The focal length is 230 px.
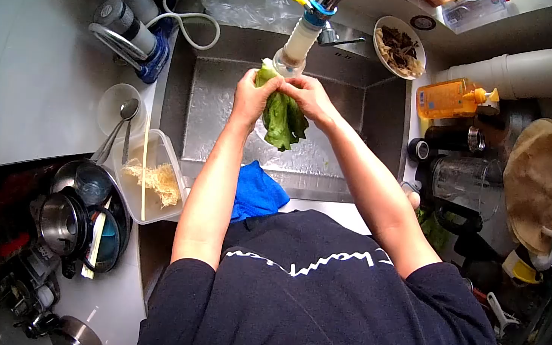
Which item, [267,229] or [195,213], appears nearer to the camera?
[195,213]

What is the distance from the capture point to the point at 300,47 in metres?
0.251

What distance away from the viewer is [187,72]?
24.11 inches

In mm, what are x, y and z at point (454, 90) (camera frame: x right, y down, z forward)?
(434, -195, 414)

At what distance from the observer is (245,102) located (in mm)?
363

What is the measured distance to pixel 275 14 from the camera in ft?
1.334

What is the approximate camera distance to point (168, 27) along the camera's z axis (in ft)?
1.302

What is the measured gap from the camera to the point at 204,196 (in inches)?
12.79

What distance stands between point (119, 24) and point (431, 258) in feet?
1.767

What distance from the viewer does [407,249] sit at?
254mm

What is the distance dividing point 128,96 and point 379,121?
2.830 ft

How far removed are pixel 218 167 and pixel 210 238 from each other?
4.17 inches

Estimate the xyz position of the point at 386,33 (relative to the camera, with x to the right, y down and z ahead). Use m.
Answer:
(0.300, -0.367, 0.485)

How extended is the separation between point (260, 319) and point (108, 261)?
15.97 inches

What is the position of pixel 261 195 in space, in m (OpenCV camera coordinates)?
(-0.029, 0.048, 0.484)

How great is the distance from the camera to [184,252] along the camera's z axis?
10.94 inches

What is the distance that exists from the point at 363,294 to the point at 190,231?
232mm

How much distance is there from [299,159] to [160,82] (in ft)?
1.520

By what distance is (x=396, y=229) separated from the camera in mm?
297
